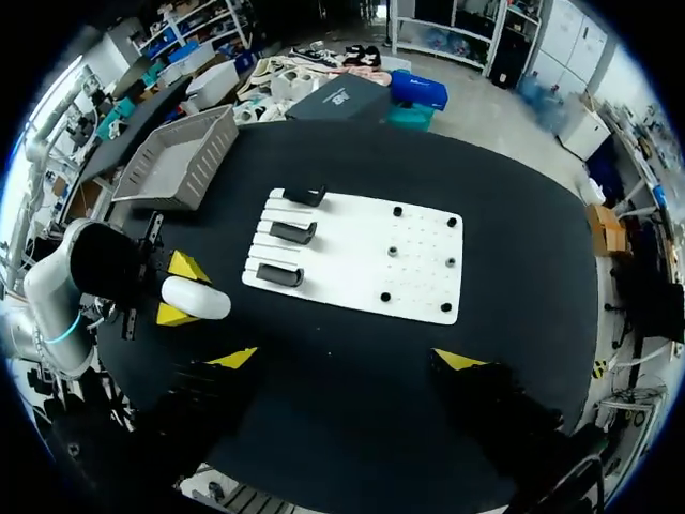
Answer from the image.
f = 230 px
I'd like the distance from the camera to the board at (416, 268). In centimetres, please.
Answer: Around 28.5 centimetres
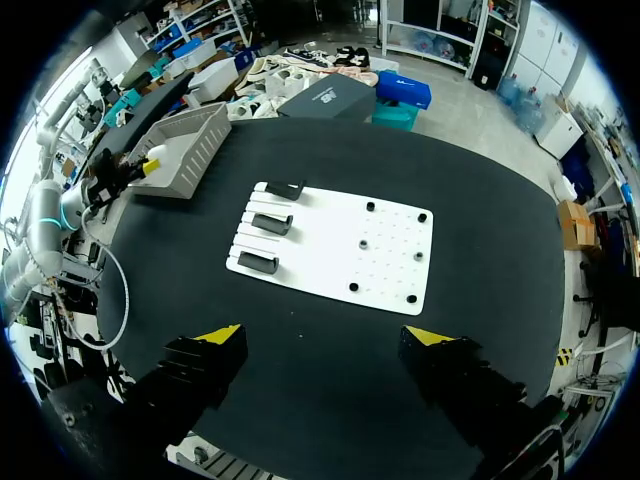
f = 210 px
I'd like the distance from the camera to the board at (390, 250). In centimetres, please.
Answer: Around 28.6 centimetres
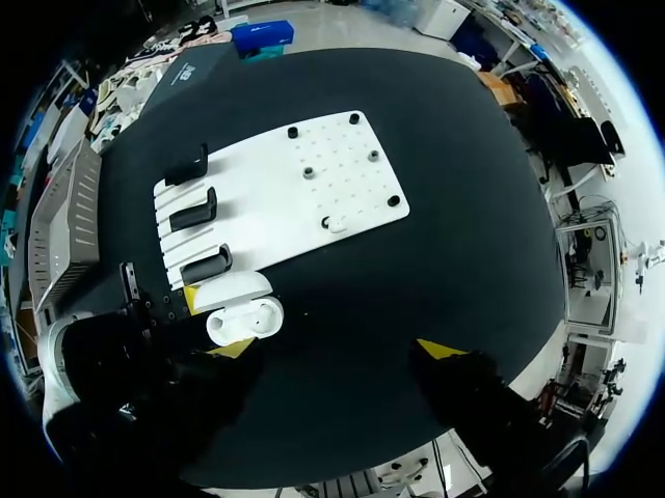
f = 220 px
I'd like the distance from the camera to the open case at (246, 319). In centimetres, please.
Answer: Around 11.9 centimetres
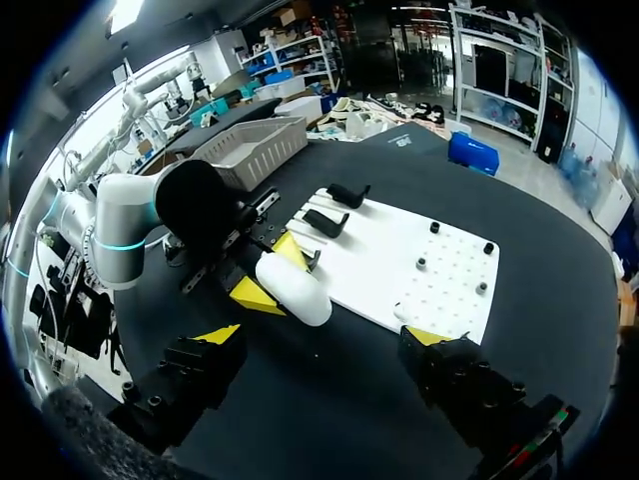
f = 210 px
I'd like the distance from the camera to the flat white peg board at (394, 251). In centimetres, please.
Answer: Around 24.7 centimetres
